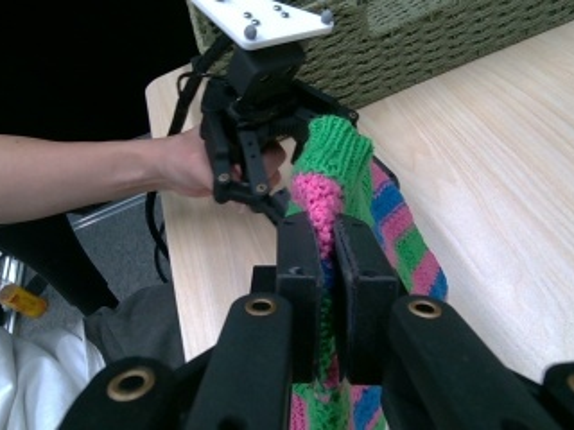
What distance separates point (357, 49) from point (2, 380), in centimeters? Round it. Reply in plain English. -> Point (2, 380) lies at a distance from point (357, 49) of about 43 cm.
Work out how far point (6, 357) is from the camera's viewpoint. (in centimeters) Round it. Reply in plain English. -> The distance from the camera to point (6, 357) is 35 cm.
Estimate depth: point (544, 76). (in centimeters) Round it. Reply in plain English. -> Point (544, 76) is at a depth of 37 cm.
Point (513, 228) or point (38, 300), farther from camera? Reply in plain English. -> As for point (513, 228) and point (38, 300), the farther away is point (38, 300).
